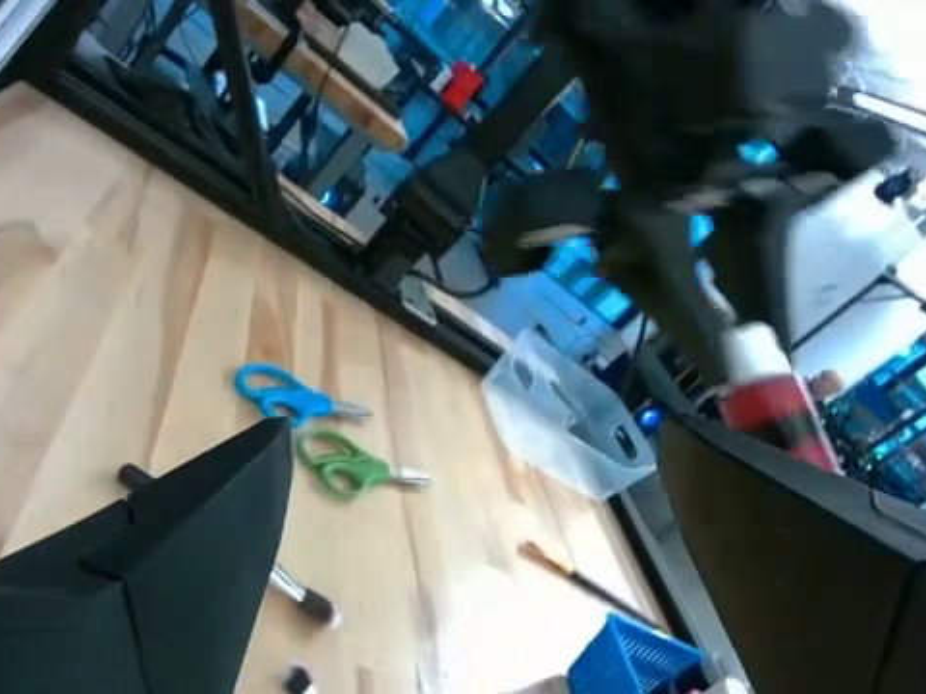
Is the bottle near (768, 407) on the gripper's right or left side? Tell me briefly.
The bottle near (768, 407) is positioned to the gripper's right.

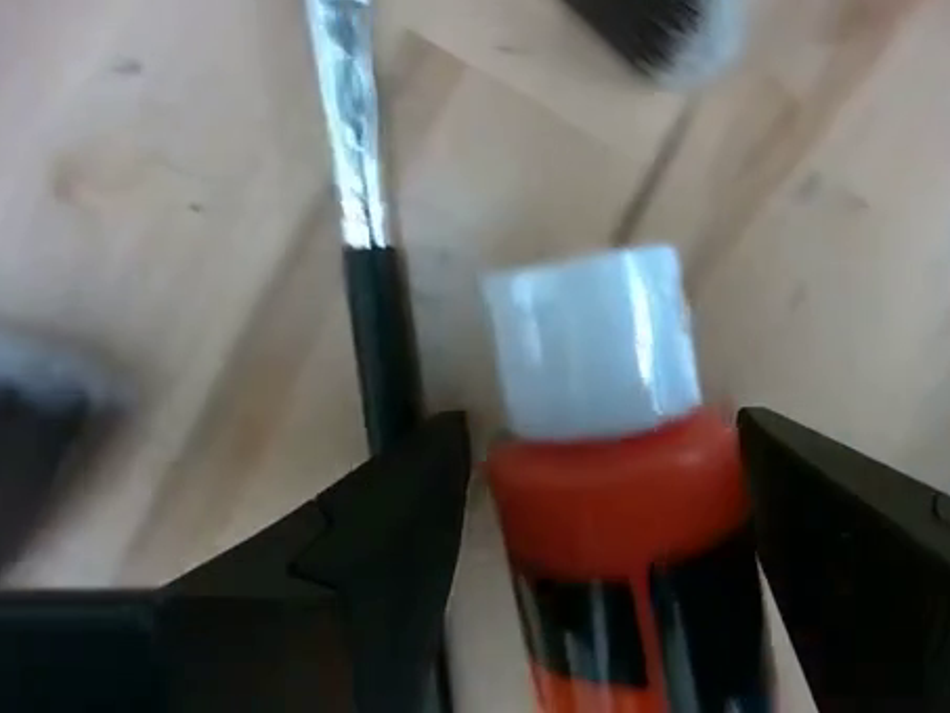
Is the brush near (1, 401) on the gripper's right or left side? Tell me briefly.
The brush near (1, 401) is positioned to the gripper's left.

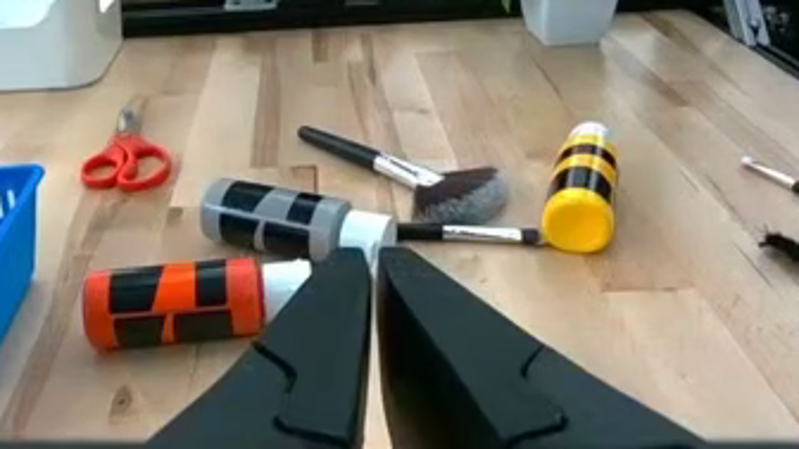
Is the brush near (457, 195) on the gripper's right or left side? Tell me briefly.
The brush near (457, 195) is positioned to the gripper's right.

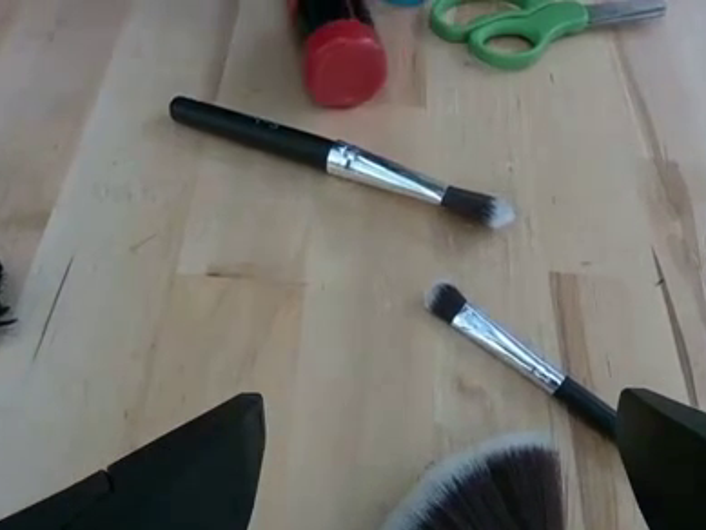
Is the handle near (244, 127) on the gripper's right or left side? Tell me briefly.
The handle near (244, 127) is positioned to the gripper's left.

